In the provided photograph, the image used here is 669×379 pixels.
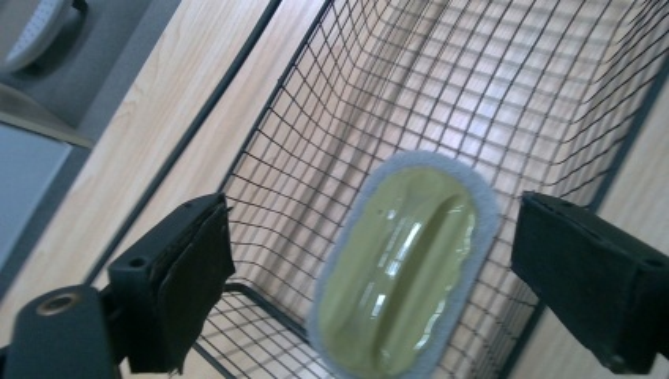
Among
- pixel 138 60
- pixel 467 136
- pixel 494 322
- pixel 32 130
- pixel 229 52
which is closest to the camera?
pixel 494 322

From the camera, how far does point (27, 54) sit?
1.33 metres

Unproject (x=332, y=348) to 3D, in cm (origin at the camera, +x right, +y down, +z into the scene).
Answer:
(-0.1, 8.2, 17.7)

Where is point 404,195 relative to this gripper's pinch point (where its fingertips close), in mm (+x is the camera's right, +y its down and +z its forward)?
(28, -5, 69)

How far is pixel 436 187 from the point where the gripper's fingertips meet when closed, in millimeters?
81

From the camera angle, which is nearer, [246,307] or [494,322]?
[494,322]

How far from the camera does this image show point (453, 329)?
0.642 ft

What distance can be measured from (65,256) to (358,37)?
0.33m

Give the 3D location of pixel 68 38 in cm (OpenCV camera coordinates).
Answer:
(-111.4, -63.2, 142.2)

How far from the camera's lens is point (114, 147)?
32.9 cm

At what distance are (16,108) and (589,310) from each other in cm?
156.8

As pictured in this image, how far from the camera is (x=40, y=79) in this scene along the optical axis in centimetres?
143.1

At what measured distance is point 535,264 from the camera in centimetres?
8.8

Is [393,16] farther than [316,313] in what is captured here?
Yes

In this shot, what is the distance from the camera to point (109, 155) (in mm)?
329

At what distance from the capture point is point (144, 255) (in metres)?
0.06

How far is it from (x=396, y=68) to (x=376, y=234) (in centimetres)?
12.9

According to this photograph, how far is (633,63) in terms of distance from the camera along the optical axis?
0.630ft

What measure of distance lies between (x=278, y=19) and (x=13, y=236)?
1360 mm

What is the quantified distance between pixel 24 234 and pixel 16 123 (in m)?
0.39

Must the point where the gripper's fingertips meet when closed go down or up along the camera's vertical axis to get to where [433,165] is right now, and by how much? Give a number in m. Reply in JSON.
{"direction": "up", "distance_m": 0.022}

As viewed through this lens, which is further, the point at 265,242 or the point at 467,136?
the point at 265,242

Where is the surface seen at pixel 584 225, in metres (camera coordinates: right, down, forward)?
(0.054, 0.008, 0.073)

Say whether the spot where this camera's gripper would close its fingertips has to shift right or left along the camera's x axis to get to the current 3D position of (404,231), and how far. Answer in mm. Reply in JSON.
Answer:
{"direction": "right", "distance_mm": 25}

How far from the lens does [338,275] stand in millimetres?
184

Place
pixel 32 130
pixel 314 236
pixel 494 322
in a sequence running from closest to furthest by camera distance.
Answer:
pixel 494 322 < pixel 314 236 < pixel 32 130
